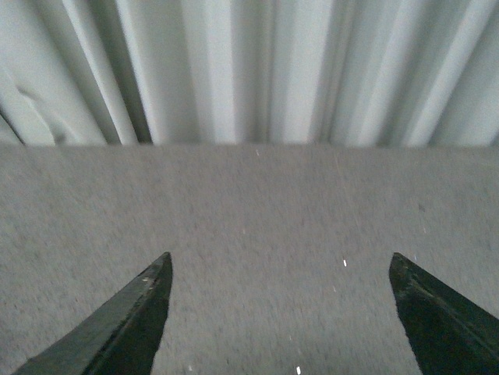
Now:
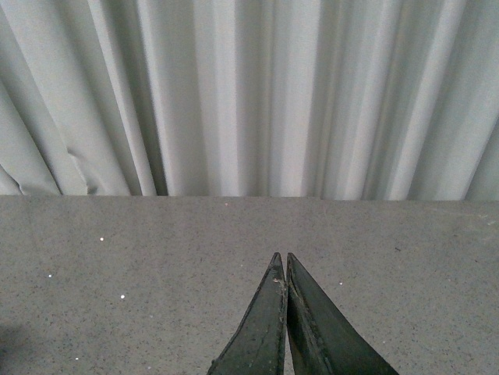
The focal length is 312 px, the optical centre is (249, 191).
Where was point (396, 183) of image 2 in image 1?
[418, 126]
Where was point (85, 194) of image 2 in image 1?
[51, 143]
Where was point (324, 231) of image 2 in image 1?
[337, 187]
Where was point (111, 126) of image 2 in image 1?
[72, 58]
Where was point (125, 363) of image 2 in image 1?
hidden
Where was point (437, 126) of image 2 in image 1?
[478, 56]
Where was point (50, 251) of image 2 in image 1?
[14, 219]
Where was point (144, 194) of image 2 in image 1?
[123, 143]
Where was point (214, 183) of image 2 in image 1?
[206, 128]
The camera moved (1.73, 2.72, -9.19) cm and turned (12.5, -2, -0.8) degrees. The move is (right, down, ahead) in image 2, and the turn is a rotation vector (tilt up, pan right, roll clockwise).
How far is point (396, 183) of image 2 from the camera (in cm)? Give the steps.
In image 1: (418, 126)
Lens distortion: small
Without the rotation = (418, 126) rotated by (-12.5, 2, 0.8) degrees = (429, 197)
Disparity in x = 429 − 396 = 33 px
Pixels from centre = 429 − 249 = 180 px
Depth = (focal length × move right − pixels from centre × move ahead) ÷ disparity = (312 × 1.73 − 180 × (-9.19)) ÷ 33 = (539.76 − (-1654.2)) ÷ 33 = 2193.96 ÷ 33 = 66.5 cm
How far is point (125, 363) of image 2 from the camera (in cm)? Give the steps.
In image 1: hidden, so can't triangulate
Estimated depth ≈ 35.5 cm
